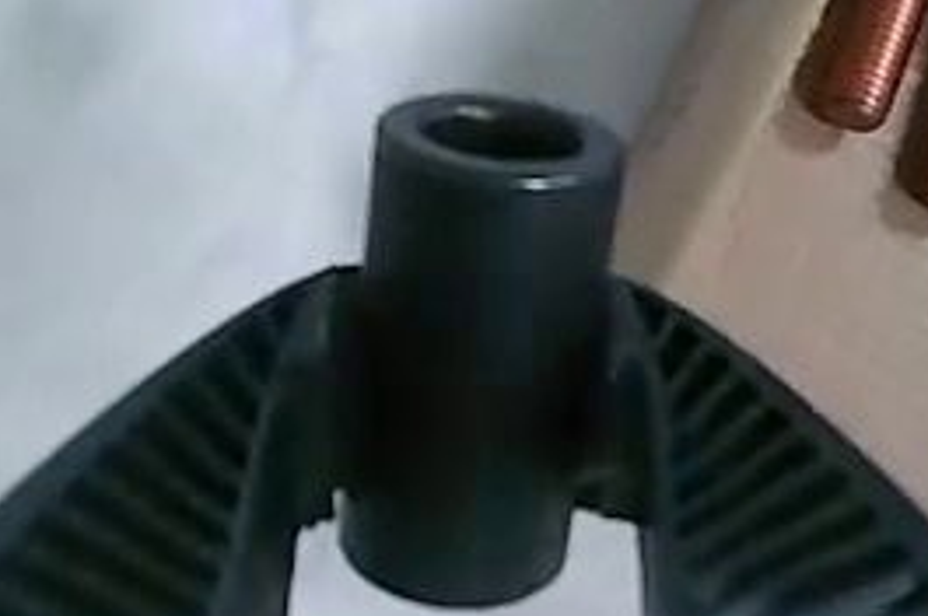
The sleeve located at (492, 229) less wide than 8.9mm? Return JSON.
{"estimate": false}
